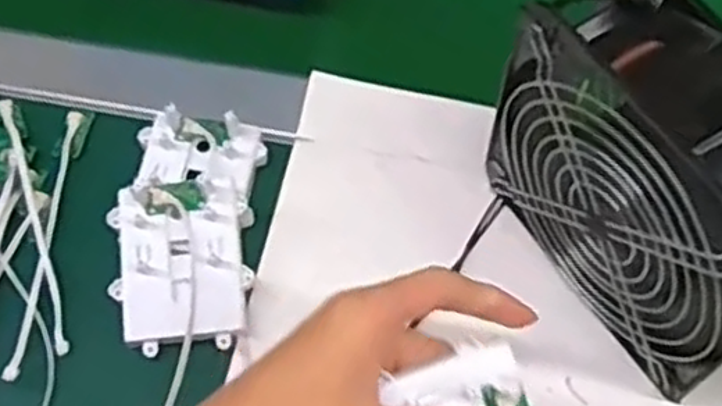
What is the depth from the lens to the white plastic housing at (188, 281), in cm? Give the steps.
Edges: (152, 187), (152, 355)
True span across the line of sight: about 8.5 cm
Span in pixels = 355 - 187 = 168 px
Focal length: about 920 px
Distance = focal length * true span / span in pixels = 920 * 8.5 / 168 = 46.5 cm
